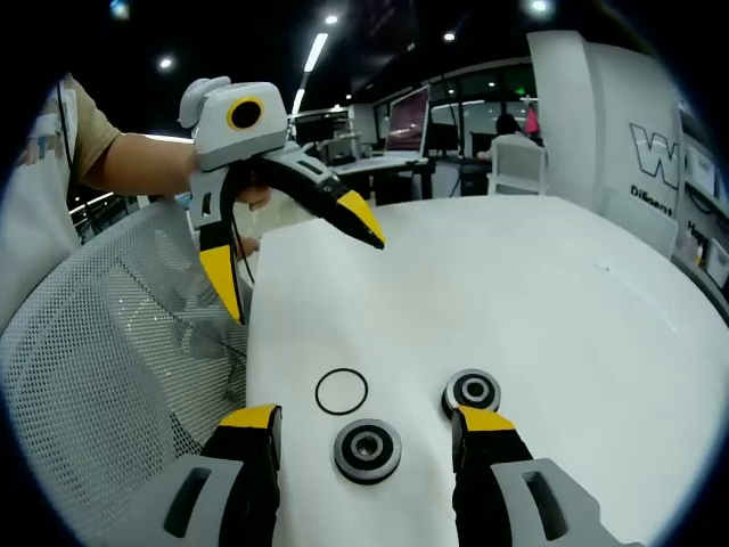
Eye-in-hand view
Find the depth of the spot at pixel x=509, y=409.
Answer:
14.3 centimeters
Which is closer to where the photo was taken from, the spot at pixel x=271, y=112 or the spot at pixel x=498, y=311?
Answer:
The spot at pixel x=271, y=112
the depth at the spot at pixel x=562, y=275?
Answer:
28.2 centimeters
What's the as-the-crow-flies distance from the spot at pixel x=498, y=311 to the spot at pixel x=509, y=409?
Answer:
11.9 centimeters
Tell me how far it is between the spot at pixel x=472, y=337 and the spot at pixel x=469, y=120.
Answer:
427.2 centimeters
